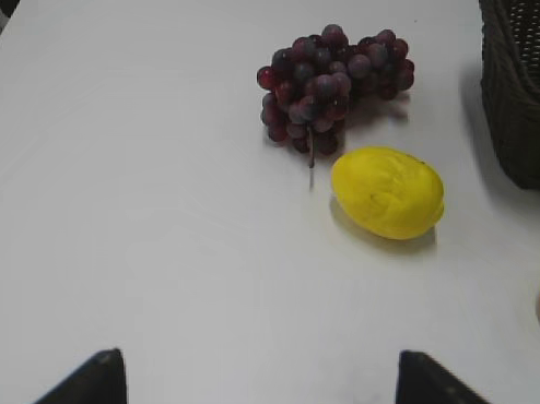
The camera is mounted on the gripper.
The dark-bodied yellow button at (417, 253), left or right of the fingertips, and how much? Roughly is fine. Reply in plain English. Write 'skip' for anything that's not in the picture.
skip
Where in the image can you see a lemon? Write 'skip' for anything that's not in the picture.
(388, 192)
